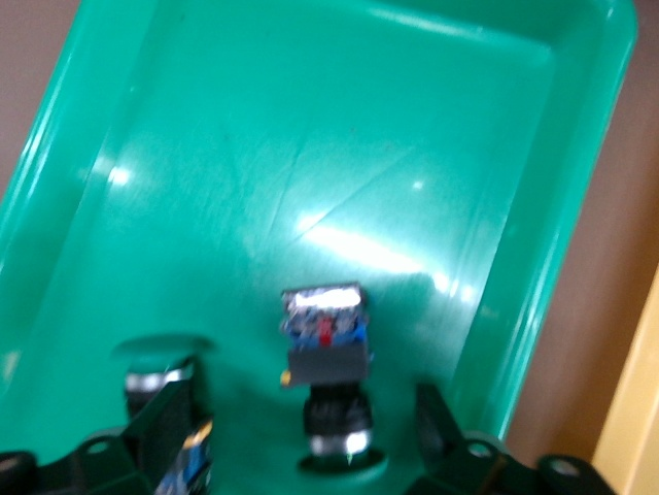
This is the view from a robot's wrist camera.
### Which way should you move, and how far in each direction, so you point directly at the green tray located at <228, 154>? Tell me briefly.
1.7 in left and 4.1 in up, roughly.

### Along the gripper's pointing direction, would the green tray located at <228, 154> lie beyond a 1 in advance? Yes or no?
Yes

